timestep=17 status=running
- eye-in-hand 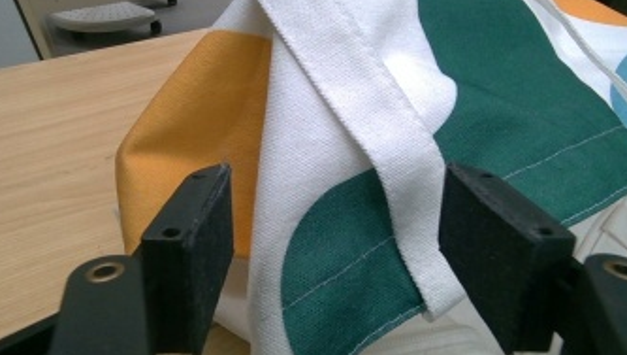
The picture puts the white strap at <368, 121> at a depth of 139 mm.
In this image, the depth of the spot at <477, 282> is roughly 88 mm.
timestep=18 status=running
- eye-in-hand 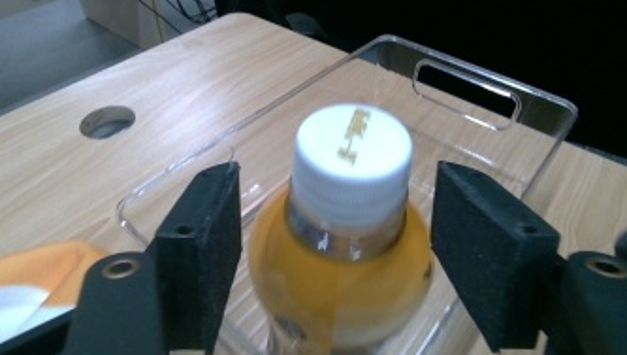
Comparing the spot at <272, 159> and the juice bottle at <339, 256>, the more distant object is the spot at <272, 159>.
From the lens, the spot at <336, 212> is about 95 mm away.
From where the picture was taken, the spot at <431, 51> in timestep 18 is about 324 mm away.
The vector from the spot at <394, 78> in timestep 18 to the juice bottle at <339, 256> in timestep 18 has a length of 329 mm.
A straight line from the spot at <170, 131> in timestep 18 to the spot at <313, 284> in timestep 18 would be 286 mm long.
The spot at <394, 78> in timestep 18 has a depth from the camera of 401 mm.
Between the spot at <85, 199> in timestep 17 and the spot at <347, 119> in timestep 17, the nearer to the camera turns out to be the spot at <347, 119> in timestep 17.
